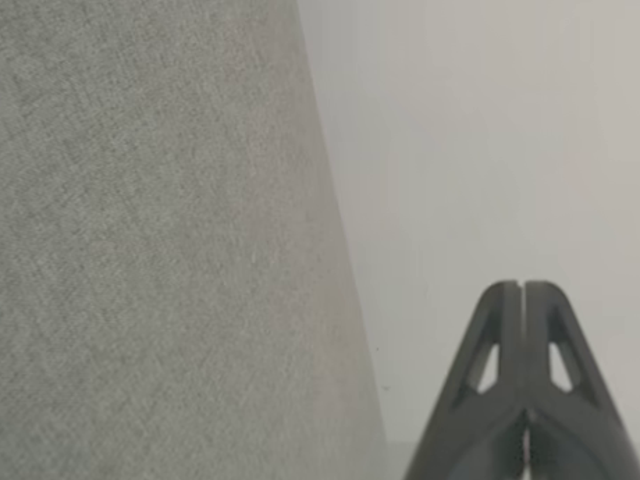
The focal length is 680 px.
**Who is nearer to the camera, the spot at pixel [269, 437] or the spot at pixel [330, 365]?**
the spot at pixel [269, 437]

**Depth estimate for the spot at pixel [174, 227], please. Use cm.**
23.7 cm

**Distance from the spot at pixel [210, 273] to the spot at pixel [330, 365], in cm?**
12.0 cm

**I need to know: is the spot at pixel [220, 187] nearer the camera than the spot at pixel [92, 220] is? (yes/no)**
no

